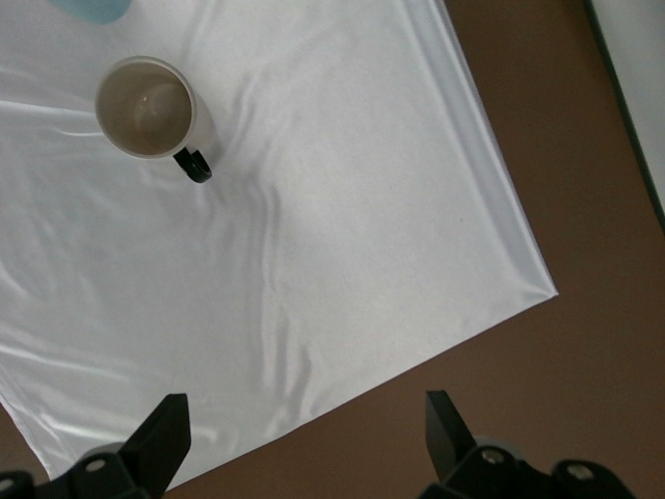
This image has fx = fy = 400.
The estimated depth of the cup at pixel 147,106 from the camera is 17.9 inches.
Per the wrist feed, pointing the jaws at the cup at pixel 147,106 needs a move up.
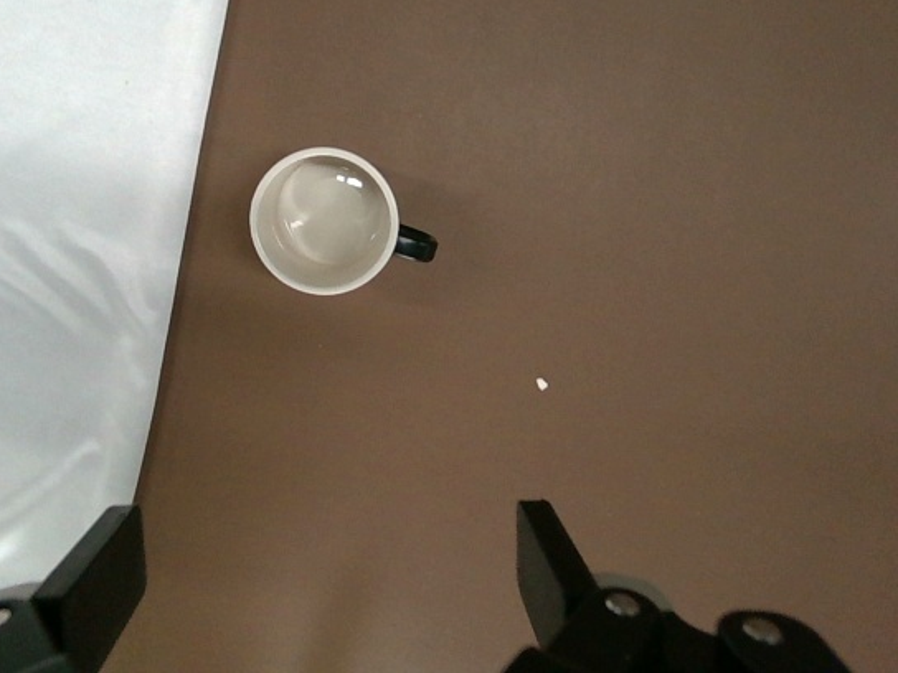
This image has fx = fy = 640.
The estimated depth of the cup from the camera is 19.2 inches.
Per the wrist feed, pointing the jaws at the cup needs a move up.
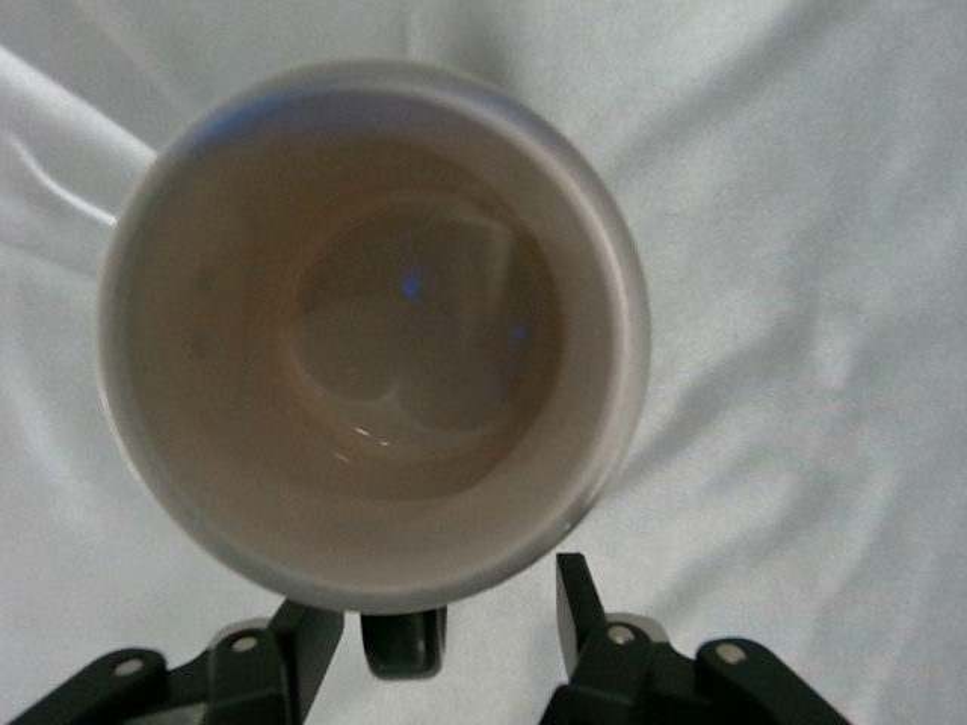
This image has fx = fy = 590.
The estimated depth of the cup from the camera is 7.1 inches.
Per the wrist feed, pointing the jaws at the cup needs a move up.
